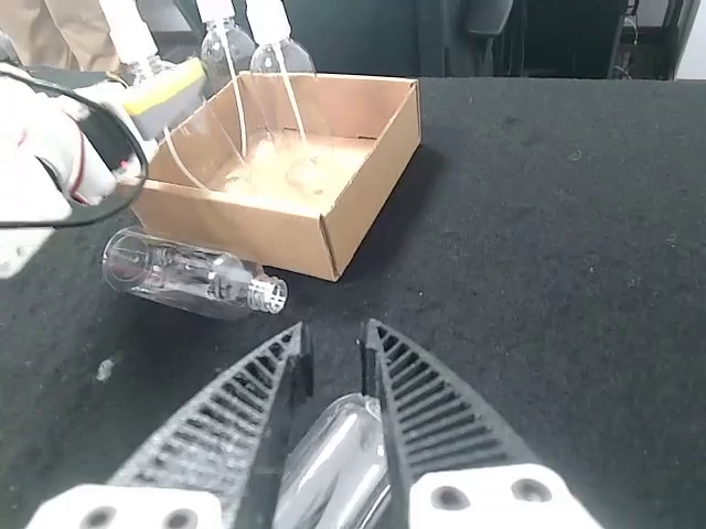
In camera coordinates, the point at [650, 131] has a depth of 32.4 centimetres.
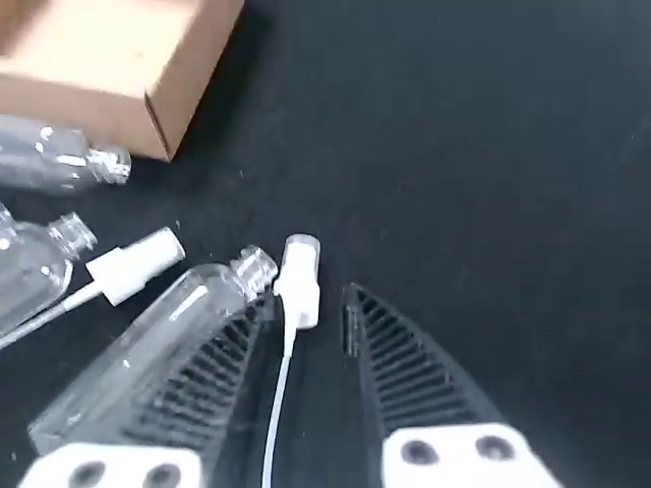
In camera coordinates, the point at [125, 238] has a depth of 22.5 centimetres.
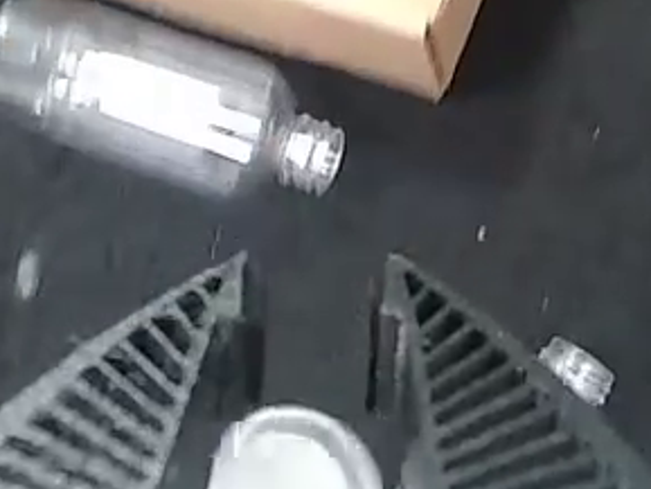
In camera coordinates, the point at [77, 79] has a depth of 29.0 centimetres.
